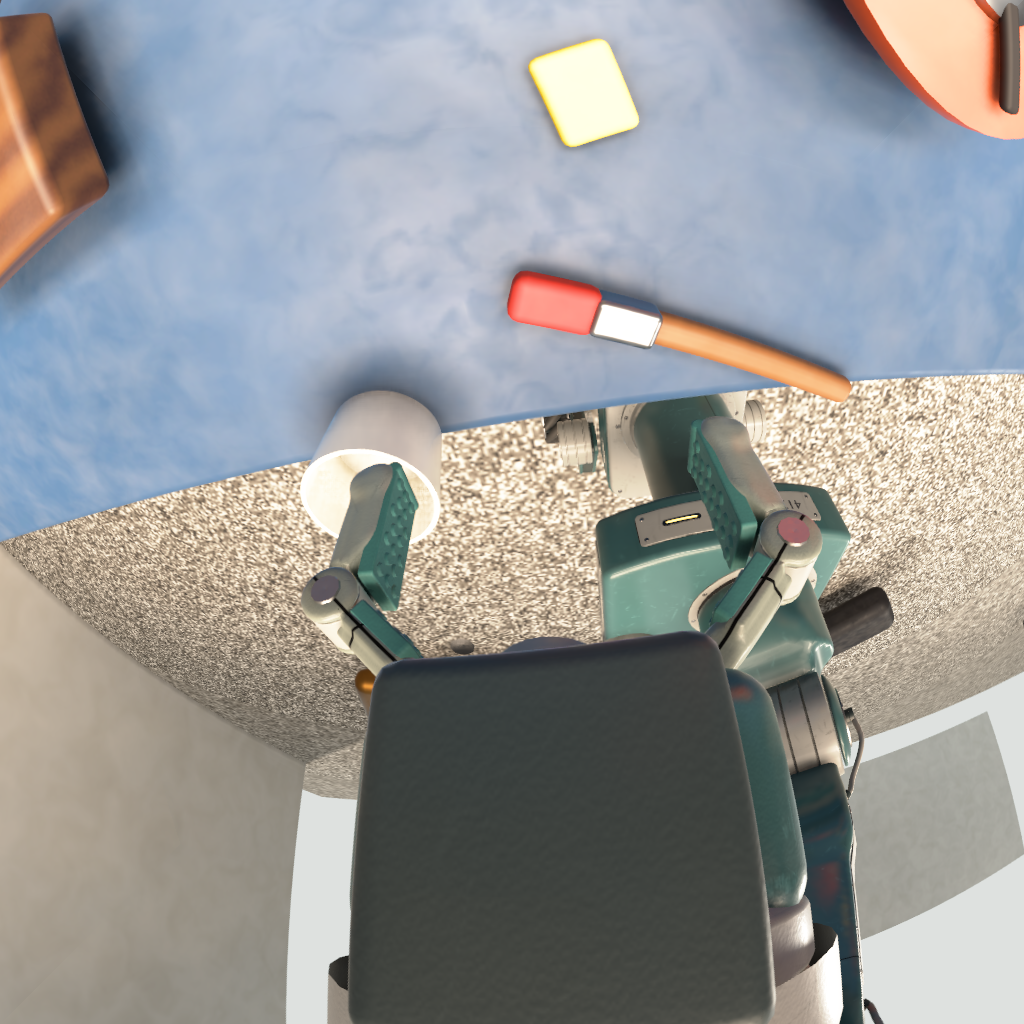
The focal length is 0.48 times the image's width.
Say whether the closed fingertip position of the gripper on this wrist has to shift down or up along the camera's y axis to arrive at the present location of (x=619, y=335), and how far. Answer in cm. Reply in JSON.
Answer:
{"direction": "up", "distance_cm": 8.4}

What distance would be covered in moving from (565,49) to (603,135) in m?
0.047

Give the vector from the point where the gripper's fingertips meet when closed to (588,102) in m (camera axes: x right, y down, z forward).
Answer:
(0.026, -0.175, 0.049)

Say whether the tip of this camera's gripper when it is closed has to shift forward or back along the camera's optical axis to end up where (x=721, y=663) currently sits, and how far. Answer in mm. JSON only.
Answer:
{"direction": "back", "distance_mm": 82}

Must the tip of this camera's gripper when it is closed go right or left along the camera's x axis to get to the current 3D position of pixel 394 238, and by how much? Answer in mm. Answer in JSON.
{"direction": "left", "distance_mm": 71}

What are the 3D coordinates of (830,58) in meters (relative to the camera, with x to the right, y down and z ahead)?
(0.165, -0.234, 0.136)

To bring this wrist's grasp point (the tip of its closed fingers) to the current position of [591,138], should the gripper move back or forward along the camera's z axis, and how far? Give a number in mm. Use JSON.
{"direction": "forward", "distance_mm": 63}

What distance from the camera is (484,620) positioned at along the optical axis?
218.5 cm

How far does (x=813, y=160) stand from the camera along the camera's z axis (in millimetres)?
183

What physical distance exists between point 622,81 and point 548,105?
0.037 m

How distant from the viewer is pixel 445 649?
240.4 cm

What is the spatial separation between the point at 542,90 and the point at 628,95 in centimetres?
4.0

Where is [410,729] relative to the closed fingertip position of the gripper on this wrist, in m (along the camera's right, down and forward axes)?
(-0.017, 0.031, -0.082)

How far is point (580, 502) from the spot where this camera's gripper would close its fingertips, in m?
1.517

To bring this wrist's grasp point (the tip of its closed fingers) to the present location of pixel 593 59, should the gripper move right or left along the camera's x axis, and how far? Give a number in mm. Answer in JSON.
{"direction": "right", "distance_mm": 28}

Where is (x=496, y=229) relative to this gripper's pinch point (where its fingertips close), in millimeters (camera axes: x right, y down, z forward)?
(-17, -135, 108)

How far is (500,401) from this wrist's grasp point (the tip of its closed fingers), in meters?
0.201

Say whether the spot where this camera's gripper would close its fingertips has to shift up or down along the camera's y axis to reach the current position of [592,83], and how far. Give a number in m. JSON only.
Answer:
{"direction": "up", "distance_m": 0.181}

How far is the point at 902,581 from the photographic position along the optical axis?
83.85 inches

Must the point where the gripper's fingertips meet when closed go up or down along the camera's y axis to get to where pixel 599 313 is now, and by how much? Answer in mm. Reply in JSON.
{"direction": "up", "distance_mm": 92}
